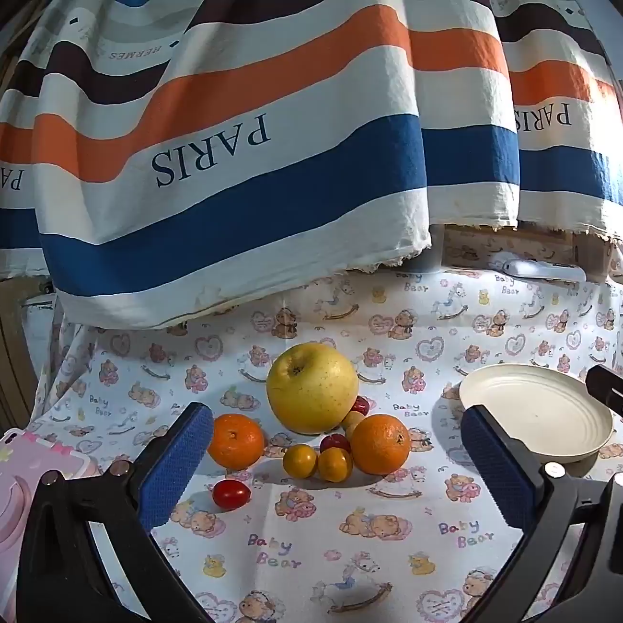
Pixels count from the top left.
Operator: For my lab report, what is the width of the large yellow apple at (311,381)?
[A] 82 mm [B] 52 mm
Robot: A
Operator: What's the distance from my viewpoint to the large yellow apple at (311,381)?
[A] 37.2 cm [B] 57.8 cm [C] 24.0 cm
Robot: C
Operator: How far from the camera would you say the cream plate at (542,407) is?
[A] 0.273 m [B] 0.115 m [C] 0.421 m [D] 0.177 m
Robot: A
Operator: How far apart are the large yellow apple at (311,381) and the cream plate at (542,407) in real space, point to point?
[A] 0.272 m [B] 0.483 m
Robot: A
